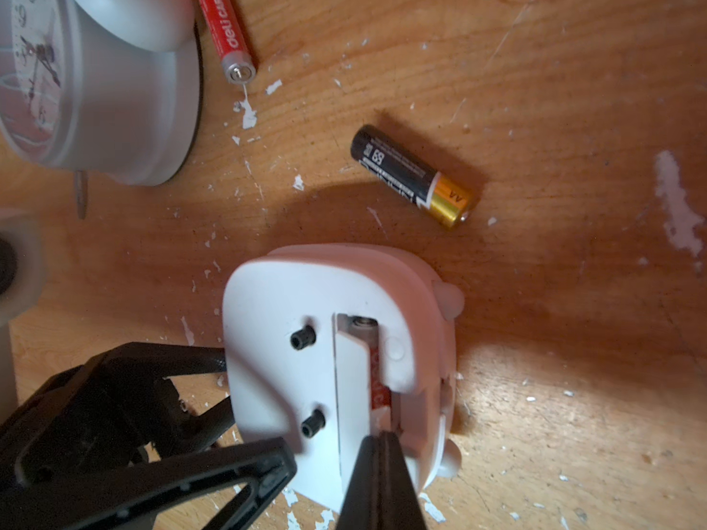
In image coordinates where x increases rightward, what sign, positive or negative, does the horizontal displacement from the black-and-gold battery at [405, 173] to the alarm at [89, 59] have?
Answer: Negative.
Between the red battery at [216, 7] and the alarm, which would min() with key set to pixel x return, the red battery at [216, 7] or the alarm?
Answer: The alarm.
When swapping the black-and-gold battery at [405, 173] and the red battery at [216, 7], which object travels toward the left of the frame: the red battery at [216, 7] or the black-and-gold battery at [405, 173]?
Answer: The black-and-gold battery.
